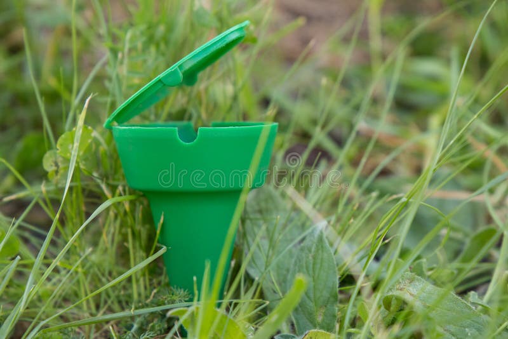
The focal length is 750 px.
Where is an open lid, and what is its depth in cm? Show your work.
Location: (178, 74)
Endpoints: (104, 126), (247, 23)
Size in the image = √((247 - 104)² + (126 - 23)²) = 176 px
True size ≈ 8.3 cm
Distance = focal length · true size / size in the image = 750 · 8.3 / 176 = 35.4 cm
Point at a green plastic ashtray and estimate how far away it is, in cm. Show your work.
Location: (192, 166)
Endpoints: (190, 54), (192, 292)
Size in the image = √((192 - 190)² + (292 - 54)²) = 238 px
True size ≈ 11.2 cm
Distance = focal length · true size / size in the image = 750 · 11.2 / 238 = 35.3 cm
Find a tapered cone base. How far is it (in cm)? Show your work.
Location: (192, 232)
Endpoints: (188, 291), (196, 192)
Size in the image = √((196 - 188)² + (291 - 192)²) = 99 px
True size ≈ 4.9 cm
Distance = focal length · true size / size in the image = 750 · 4.9 / 99 = 37.1 cm
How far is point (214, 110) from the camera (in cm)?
47.0
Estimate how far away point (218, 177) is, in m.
0.350
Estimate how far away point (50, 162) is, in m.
0.385
